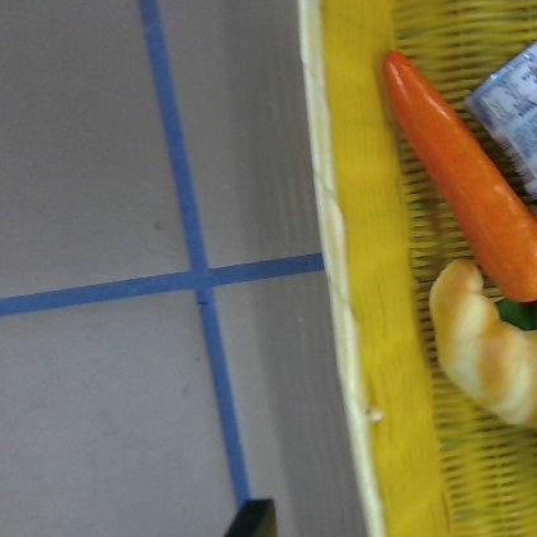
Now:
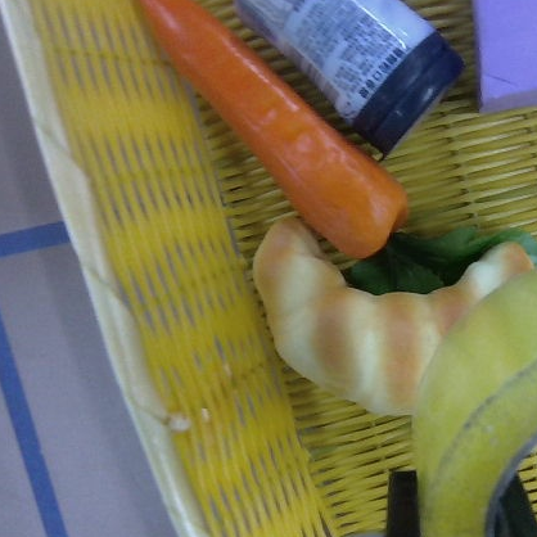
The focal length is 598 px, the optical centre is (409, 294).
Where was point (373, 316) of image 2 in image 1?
[526, 349]
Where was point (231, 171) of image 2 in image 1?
[420, 213]
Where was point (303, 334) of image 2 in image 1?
[472, 356]
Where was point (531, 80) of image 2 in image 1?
out of view
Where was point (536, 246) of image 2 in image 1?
out of view
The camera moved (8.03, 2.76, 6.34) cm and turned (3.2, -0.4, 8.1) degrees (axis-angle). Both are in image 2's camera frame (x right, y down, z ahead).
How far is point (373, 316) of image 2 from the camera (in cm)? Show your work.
In image 1: (526, 349)
Lens distortion: small
Corrected for the turn = (526, 349) rotated by (-3.2, 0.4, -8.1) degrees = (540, 365)
Shift in x = 540 - 373 = 167 px
Pixels from centre = 540 - 409 = 131 px
Depth = (focal length * move right - pixels from centre * move ahead) / shift = (598 * 8.03 - 131 * 6.34) / 167 = (4801.94 - 830.54) / 167 = 3971.4 / 167 = 23.8 cm
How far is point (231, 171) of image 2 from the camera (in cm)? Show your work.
In image 1: (420, 213)
Lens distortion: small
Corrected for the turn = (420, 213) rotated by (-3.2, 0.4, -8.1) degrees = (415, 246)
Shift in x = 415 - 231 = 184 px
Pixels from centre = 415 - 409 = 6 px
Depth = (focal length * move right - pixels from centre * move ahead) / shift = (598 * 8.03 - 6 * 6.34) / 184 = (4801.94 - 38.04) / 184 = 4763.9 / 184 = 25.9 cm
